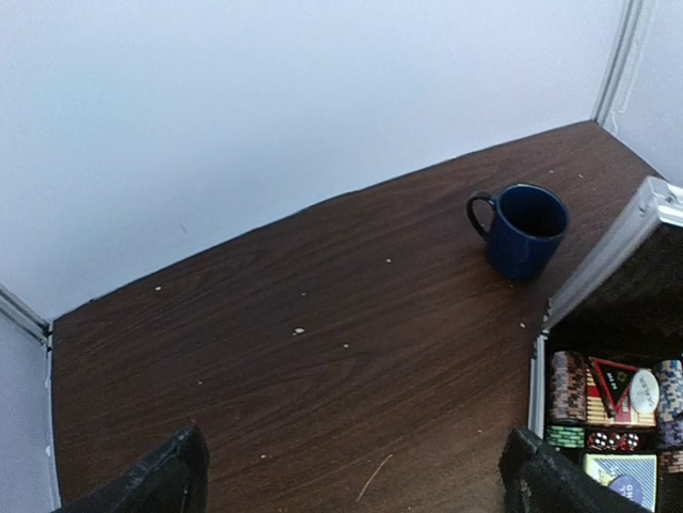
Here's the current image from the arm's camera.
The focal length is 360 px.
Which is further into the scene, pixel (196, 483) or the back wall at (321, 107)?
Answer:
back wall at (321, 107)
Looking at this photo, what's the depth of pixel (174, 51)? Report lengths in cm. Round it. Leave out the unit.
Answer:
28
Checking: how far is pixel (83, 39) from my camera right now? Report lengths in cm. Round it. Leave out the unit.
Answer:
22
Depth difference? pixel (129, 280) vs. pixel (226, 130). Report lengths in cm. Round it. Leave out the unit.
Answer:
8
